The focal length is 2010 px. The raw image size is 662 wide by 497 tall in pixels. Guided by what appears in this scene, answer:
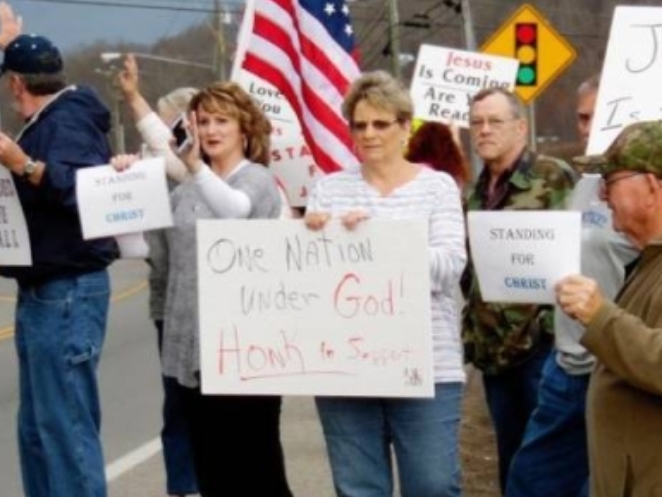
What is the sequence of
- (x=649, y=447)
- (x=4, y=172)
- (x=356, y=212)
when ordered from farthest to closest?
(x=4, y=172), (x=356, y=212), (x=649, y=447)

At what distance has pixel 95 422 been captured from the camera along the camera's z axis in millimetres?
8999

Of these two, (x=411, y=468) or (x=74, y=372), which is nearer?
(x=411, y=468)

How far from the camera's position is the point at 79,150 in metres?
8.70

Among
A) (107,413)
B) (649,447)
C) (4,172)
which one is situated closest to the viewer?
(649,447)

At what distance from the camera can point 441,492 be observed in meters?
7.36

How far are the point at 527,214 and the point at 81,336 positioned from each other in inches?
118

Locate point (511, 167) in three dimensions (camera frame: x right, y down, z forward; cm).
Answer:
(71, -32, 786)

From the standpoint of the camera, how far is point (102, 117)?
889 cm

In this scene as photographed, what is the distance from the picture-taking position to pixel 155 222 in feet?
26.9

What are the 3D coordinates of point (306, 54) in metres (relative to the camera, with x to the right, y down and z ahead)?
(-0.12, -0.95, 9.88)

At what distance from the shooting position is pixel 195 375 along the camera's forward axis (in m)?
8.16

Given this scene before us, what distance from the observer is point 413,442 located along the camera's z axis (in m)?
7.39

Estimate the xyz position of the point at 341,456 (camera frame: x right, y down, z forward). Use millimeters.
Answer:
(38, 780, 7504)

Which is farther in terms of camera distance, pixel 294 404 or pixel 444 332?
pixel 294 404

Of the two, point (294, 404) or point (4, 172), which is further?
point (294, 404)

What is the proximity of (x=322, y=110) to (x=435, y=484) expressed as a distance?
2999 mm

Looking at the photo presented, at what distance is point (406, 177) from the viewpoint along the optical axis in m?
7.47

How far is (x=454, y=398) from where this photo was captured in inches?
292

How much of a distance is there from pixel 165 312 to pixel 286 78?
166 centimetres

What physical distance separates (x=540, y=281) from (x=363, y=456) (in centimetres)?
141

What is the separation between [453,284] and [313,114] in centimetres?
264

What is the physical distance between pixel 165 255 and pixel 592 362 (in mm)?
2892
